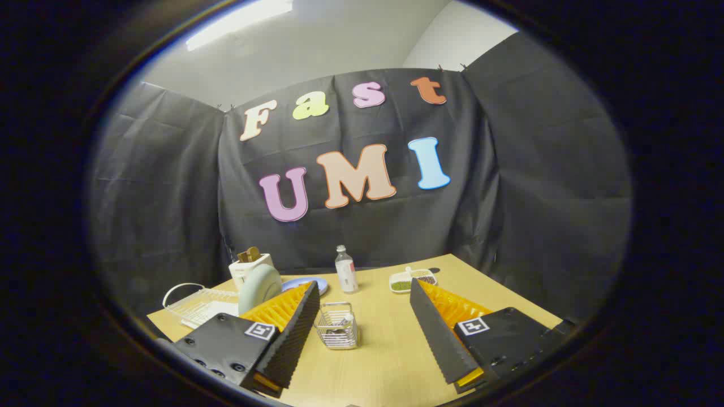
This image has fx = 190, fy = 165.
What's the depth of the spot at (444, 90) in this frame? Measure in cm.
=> ~88.1 cm
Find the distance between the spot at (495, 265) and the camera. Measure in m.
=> ~0.852 m
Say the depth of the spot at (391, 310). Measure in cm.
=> ~43.7 cm
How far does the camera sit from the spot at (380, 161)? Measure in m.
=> ~0.905 m
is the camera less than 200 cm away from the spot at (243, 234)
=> Yes
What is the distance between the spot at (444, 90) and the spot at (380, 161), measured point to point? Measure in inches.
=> ~29.8 in
